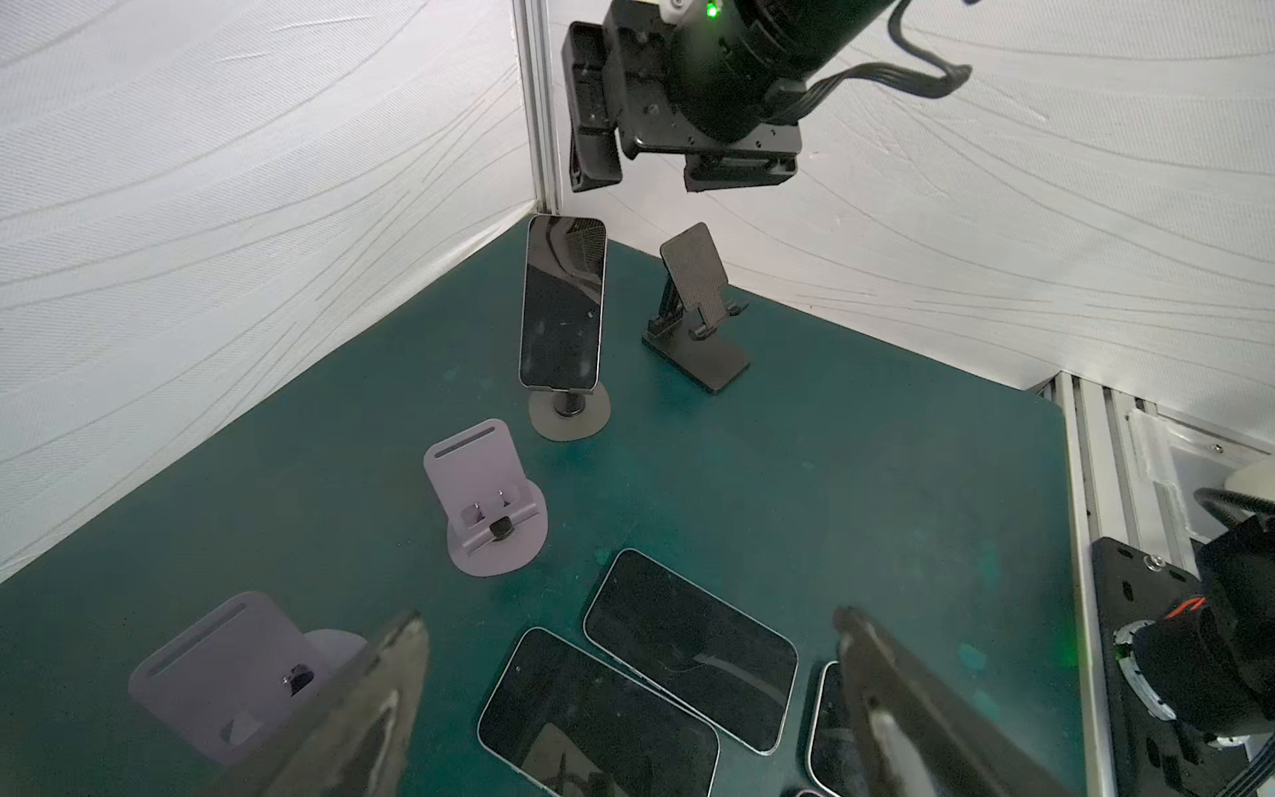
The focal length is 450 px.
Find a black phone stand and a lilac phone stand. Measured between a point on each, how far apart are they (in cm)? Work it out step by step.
Black phone stand: at (666, 339), depth: about 52.2 cm
Lilac phone stand: at (493, 505), depth: about 33.0 cm
Gap across the image: about 19.4 cm
Depth gap = 52.2 - 33.0 = 19.2 cm
Straight-line distance = sqrt(gap across the image^2 + depth gap^2) = sqrt(19.4^2 + 19.2^2) = 27.3 cm
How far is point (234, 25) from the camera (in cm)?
34.6
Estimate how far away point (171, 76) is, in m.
0.327
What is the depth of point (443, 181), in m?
0.574
